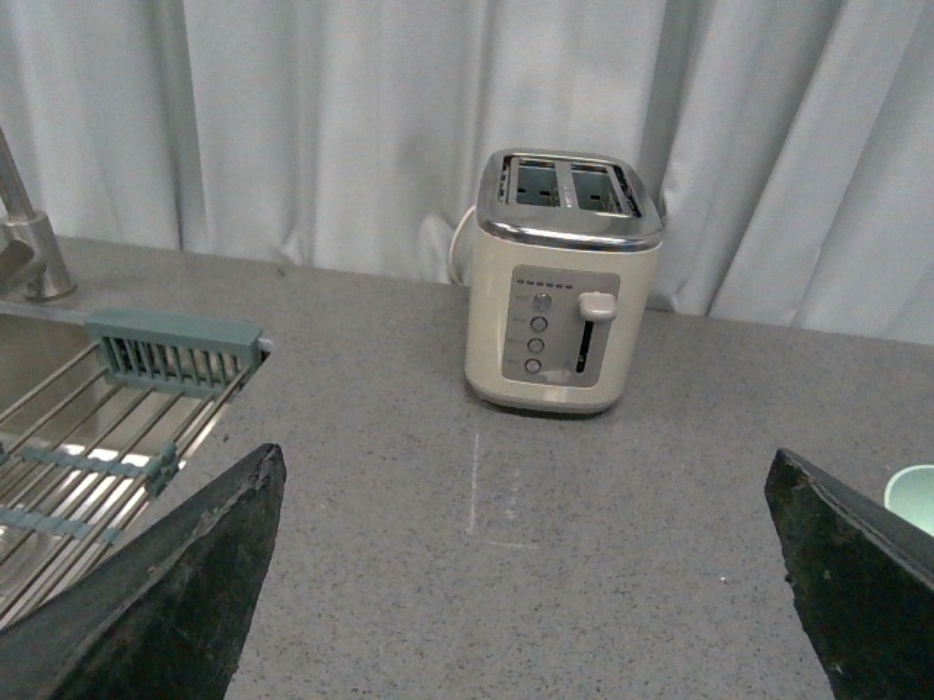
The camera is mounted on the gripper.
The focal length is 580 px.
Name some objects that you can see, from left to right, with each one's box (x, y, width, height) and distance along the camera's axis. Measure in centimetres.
- white curtain: [0, 0, 934, 343]; 59.1 cm
- metal faucet: [0, 128, 74, 174]; 63.3 cm
- metal sink: [0, 314, 247, 313]; 55.3 cm
- cream toaster: [466, 149, 195, 264]; 43.7 cm
- light green bowl: [884, 465, 50, 72]; 42.3 cm

